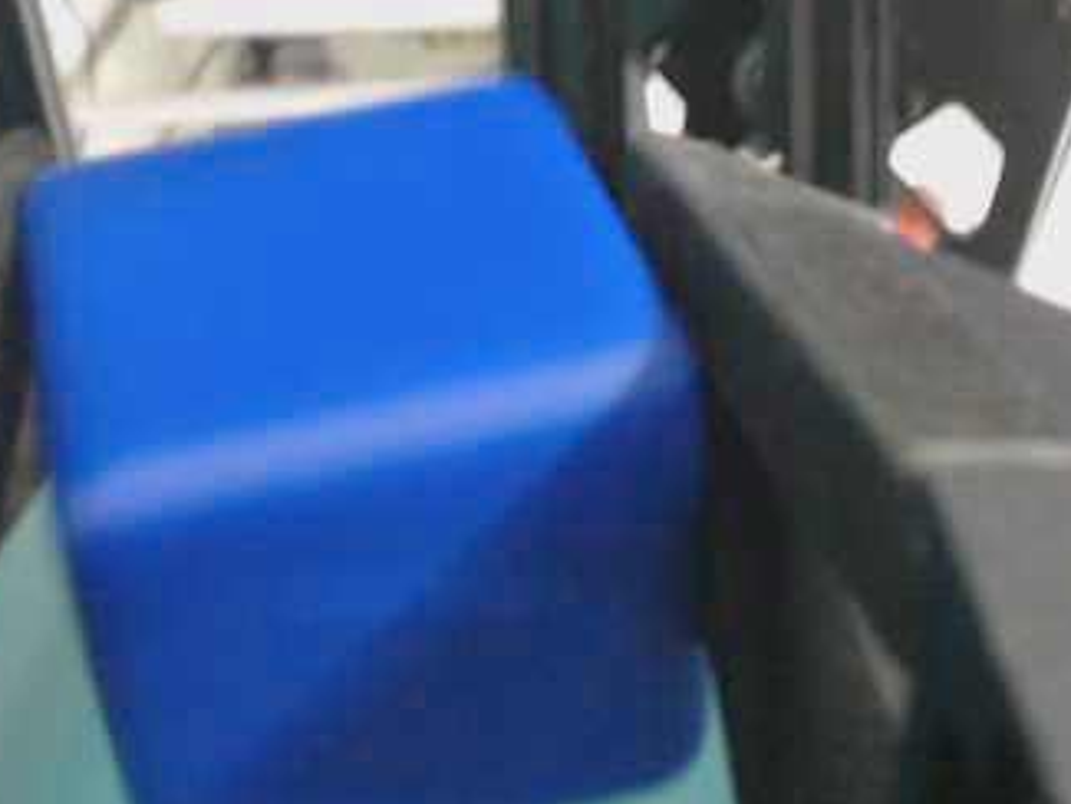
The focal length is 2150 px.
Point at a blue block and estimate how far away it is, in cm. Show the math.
Position in the image: (377, 413)
Edge pixels: (67, 538), (698, 414)
Apparent size = √((698 - 67)² + (538 - 414)²) = 643 px
Physical size ≈ 3.8 cm
Depth = focal length × physical size / apparent size = 2150 × 3.8 / 643 = 12.7 cm
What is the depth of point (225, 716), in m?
0.132
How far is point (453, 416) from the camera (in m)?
0.128
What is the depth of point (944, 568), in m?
0.091
